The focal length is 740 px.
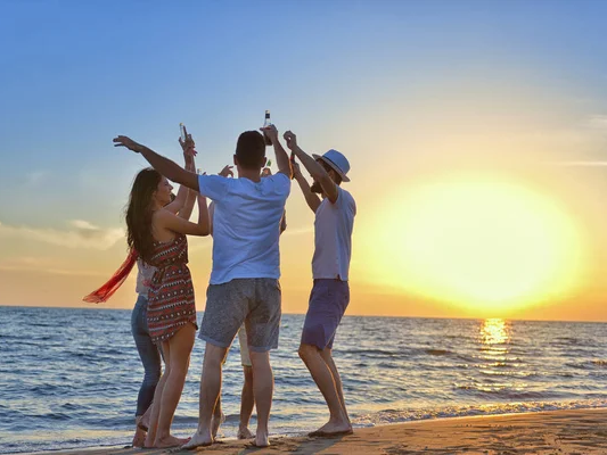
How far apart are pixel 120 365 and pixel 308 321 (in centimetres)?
1439

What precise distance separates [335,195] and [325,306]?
855 mm

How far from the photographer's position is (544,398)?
45.8 ft

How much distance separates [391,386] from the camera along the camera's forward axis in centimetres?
1534

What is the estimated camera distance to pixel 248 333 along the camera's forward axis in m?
4.98

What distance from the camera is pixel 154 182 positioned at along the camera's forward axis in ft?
17.3

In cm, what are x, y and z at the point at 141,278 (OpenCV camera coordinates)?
(-126, 40, 576)

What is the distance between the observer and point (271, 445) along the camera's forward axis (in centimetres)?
520

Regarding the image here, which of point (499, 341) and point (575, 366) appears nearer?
point (575, 366)

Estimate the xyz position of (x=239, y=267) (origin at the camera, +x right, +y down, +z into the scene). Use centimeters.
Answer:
(-41, 26, 478)

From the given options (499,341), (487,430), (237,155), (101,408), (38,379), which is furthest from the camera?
(499,341)

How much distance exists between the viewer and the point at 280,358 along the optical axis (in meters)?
21.6

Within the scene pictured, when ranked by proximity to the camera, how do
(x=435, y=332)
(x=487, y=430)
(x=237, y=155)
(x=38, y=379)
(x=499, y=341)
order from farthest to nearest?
(x=435, y=332) → (x=499, y=341) → (x=38, y=379) → (x=487, y=430) → (x=237, y=155)

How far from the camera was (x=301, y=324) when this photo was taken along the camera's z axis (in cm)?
6507

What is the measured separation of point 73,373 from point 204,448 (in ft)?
41.9

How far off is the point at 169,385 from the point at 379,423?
5.15 meters

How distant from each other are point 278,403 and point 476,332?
5347 centimetres

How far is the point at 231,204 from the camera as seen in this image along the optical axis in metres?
4.77

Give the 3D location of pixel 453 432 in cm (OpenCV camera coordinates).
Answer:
(131, 179, 645)

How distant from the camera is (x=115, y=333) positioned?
3690 centimetres

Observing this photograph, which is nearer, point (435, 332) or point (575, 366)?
point (575, 366)

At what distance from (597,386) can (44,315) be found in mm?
53067

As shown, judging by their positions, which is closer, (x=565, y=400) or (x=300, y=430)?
(x=300, y=430)
